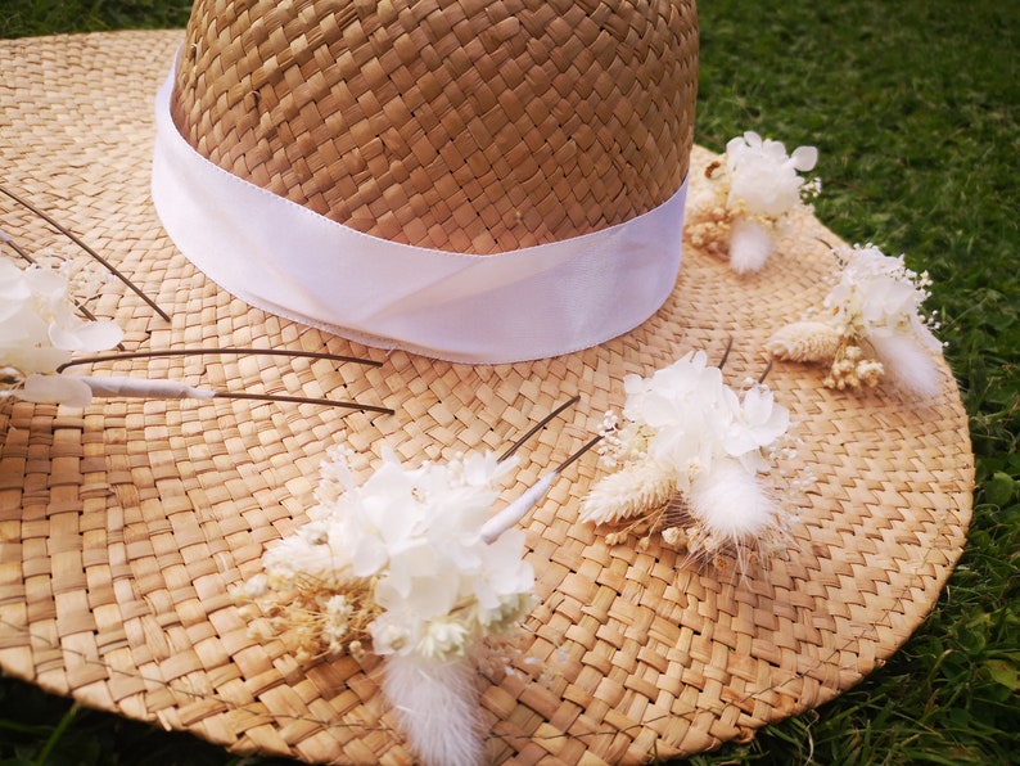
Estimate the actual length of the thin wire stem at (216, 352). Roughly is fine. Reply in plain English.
The true length of the thin wire stem at (216, 352), not its pixel size, is 83 mm.
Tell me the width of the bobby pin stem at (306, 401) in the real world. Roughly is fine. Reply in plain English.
Edge to edge, the bobby pin stem at (306, 401) spans 2 mm.
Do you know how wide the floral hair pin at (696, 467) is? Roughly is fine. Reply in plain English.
The width of the floral hair pin at (696, 467) is 59 mm.
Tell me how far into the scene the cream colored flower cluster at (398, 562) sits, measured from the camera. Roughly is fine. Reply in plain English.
The camera depth at the cream colored flower cluster at (398, 562) is 253 mm.
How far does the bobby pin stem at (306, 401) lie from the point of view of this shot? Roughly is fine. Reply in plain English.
The bobby pin stem at (306, 401) has a depth from the camera of 311 mm.
